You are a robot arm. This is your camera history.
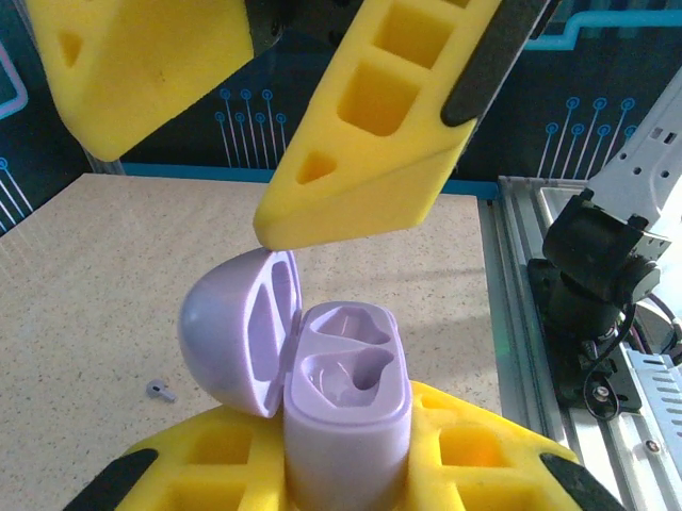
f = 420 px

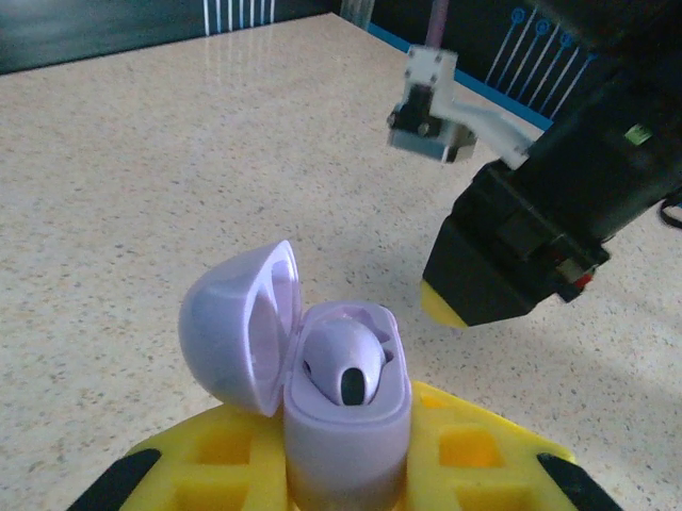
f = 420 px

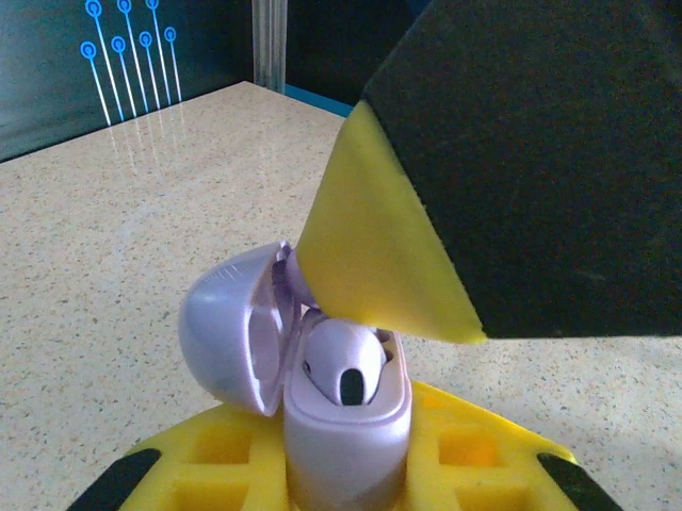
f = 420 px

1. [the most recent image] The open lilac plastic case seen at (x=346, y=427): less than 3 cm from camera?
nope
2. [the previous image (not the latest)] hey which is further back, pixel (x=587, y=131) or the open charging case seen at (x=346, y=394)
pixel (x=587, y=131)
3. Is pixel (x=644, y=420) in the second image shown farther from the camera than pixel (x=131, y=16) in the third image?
nope
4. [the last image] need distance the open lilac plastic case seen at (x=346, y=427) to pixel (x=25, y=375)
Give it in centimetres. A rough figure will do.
28
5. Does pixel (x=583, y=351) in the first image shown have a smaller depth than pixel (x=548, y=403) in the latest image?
nope
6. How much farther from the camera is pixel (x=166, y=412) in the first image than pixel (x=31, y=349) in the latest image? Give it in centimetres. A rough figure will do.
12
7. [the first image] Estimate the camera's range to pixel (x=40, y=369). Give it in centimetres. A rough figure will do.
43
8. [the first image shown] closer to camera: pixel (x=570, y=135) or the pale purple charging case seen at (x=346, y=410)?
pale purple charging case seen at (x=346, y=410)
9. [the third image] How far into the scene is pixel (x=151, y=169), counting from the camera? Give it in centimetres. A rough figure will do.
44
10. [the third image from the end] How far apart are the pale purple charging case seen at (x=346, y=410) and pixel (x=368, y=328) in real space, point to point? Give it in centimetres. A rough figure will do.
3
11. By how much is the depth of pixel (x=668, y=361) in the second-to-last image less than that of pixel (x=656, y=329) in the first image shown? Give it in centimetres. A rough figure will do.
11
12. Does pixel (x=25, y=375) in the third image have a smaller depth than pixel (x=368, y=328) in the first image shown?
nope
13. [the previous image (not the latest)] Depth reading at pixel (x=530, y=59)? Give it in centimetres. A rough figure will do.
57
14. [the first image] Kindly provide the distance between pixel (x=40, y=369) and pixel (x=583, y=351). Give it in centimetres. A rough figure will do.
56
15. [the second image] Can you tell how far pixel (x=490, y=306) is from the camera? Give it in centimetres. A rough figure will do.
20
